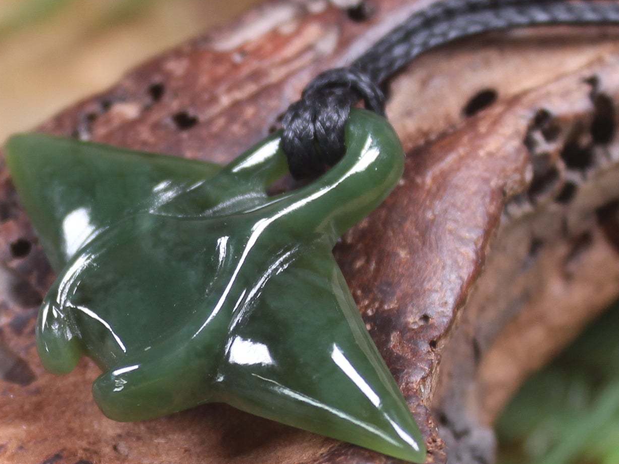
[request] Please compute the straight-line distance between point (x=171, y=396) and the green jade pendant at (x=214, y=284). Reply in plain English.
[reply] distance from point (x=171, y=396) to the green jade pendant at (x=214, y=284) is roughly 9 millimetres
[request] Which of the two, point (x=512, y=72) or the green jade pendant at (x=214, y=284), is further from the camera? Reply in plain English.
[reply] Of point (x=512, y=72) and the green jade pendant at (x=214, y=284), the camera is farther from point (x=512, y=72).
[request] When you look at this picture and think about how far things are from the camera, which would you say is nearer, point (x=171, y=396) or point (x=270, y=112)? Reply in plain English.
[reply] Comparing point (x=171, y=396) with point (x=270, y=112), the nearer to the camera is point (x=171, y=396).
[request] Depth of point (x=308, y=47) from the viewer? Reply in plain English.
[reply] From the lens, point (x=308, y=47) is about 112 millimetres away.
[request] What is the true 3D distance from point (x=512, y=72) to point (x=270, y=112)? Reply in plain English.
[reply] As the crow flies, point (x=512, y=72) to point (x=270, y=112) is 22 millimetres.
